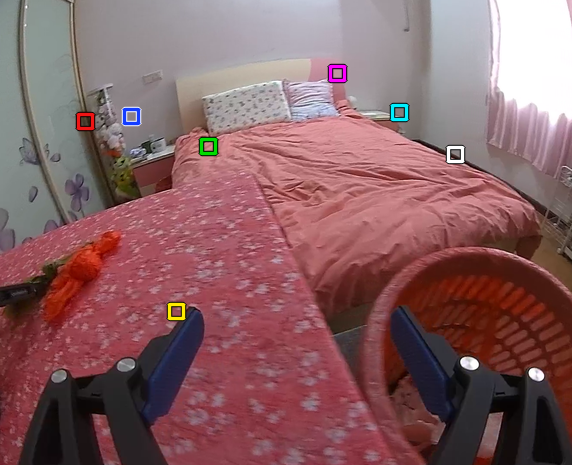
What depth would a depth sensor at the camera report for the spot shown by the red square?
It's about 1.71 m away.
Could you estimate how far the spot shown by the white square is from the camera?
It's about 2.37 m away.
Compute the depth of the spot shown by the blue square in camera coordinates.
Depth: 1.94 m.
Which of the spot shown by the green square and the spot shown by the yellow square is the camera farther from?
The more distant is the spot shown by the green square.
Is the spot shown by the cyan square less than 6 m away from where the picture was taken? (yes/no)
yes
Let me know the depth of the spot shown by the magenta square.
2.17 m from the camera.
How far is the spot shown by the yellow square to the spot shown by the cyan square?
Approximately 3.12 m.
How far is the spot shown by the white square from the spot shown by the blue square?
Around 3.24 m, point to point.
